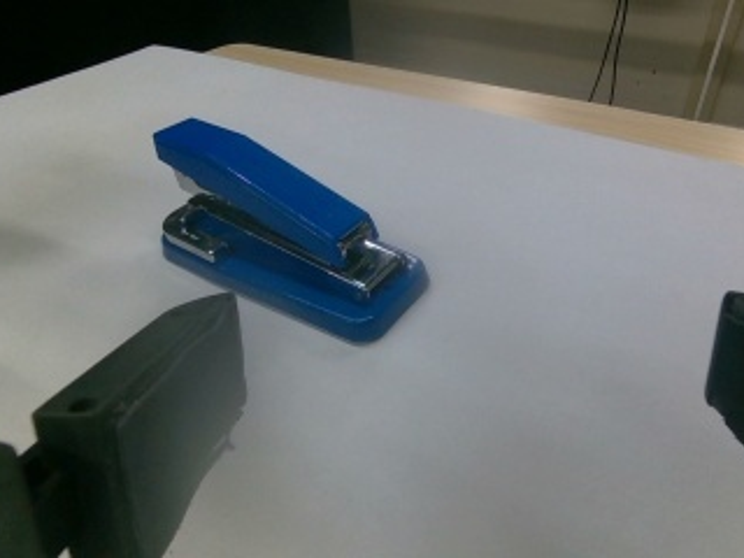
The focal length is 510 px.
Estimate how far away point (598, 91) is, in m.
1.325
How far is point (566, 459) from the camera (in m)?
0.159
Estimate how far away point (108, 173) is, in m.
0.321
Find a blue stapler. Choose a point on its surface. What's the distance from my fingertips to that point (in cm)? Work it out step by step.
Where the fingertips would meet: pixel (469, 307), depth ≈ 11.2 cm
Blue stapler: pixel (268, 233), depth ≈ 22.1 cm
Ahead = object depth - fingertip depth = 22.1 - 11.2 = 10.9 cm
Right of the fingertips ≈ -7.9 cm
Down from the fingertips ≈ -2.6 cm
Distance = sqrt(ahead^2 + right^2 + down^2) = sqrt(10.9^2 + (-7.9)^2 + (-2.6)^2) = 13.7 cm
